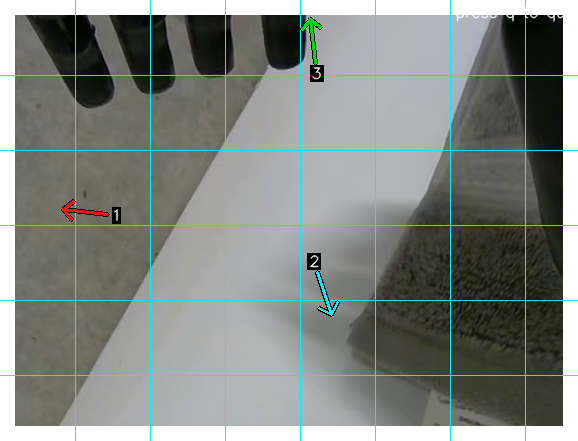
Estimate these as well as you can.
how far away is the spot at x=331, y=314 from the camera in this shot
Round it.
About 25 centimetres from the camera.
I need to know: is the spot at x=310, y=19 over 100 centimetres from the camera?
Nope
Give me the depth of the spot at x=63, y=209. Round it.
Somewhere near 52 centimetres.
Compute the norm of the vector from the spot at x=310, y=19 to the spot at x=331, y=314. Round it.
It comes to 44 centimetres.
